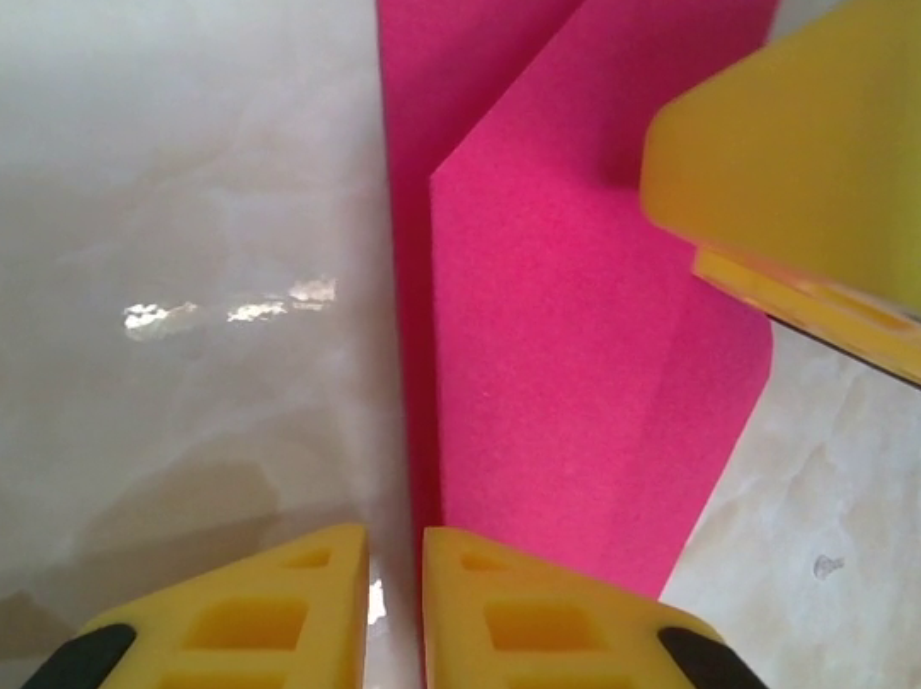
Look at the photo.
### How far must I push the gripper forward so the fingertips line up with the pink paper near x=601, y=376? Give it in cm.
About 3.6 cm, forward only.

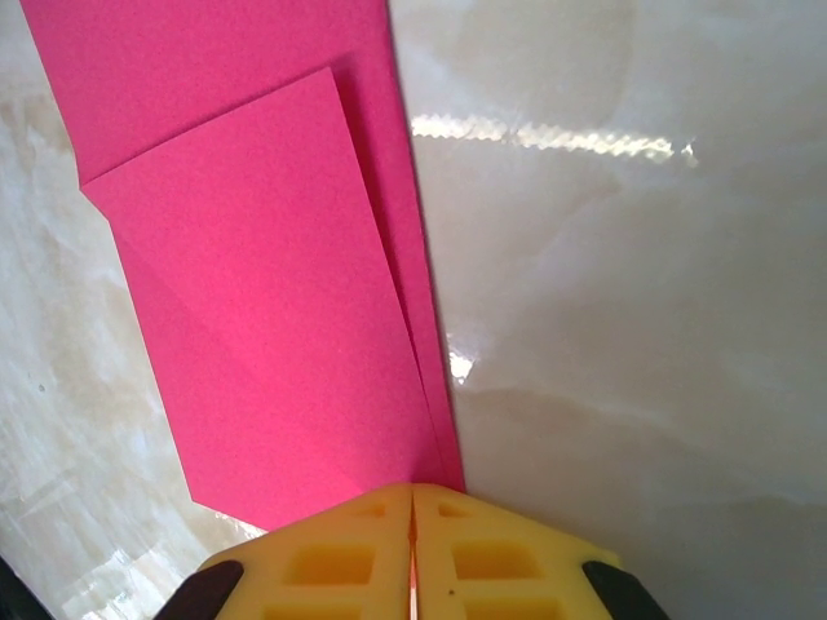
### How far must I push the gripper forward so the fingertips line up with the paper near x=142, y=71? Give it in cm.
About 3.9 cm, forward only.

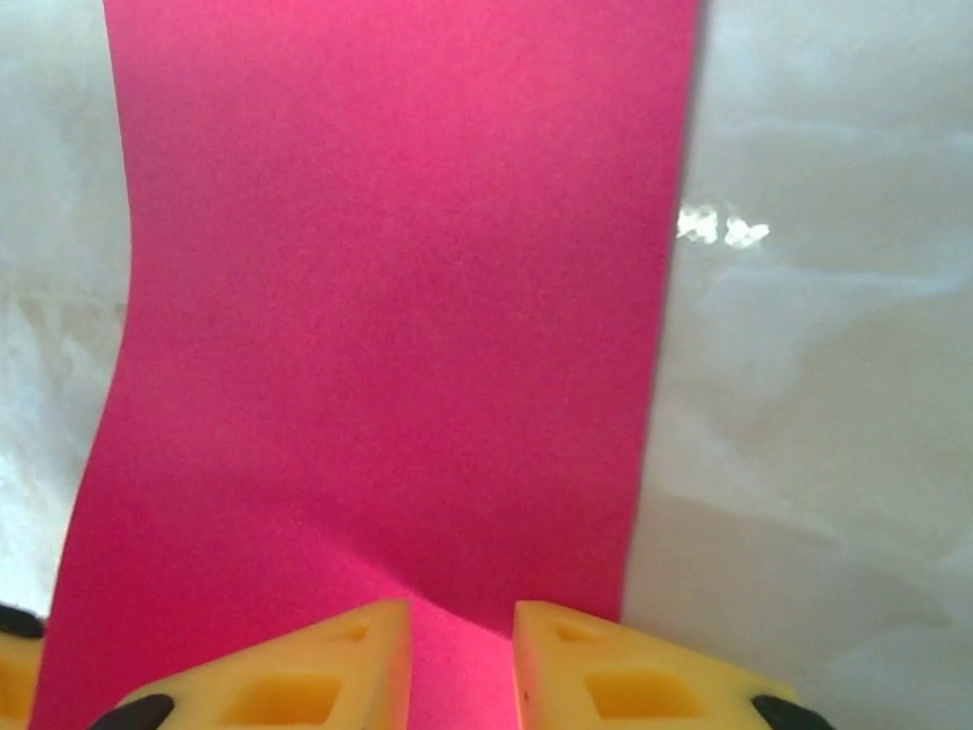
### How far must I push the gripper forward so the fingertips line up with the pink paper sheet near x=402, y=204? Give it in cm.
About 1.5 cm, forward only.

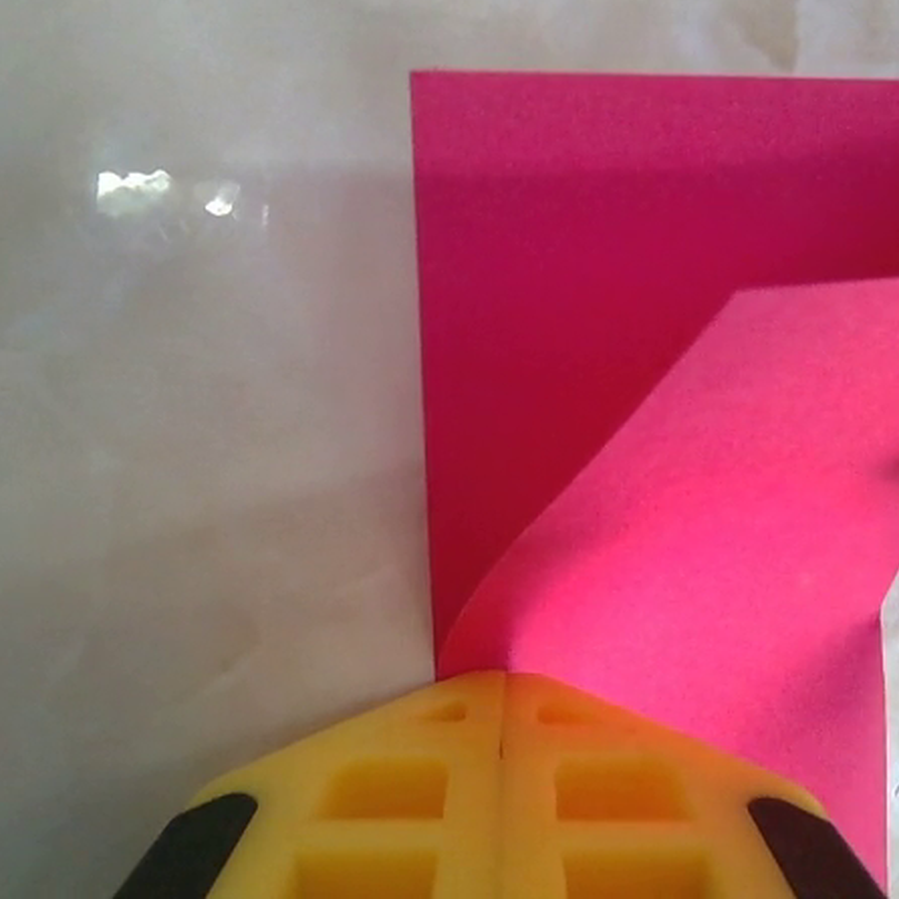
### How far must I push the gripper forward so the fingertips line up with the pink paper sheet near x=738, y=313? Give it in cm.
About 2.2 cm, forward only.

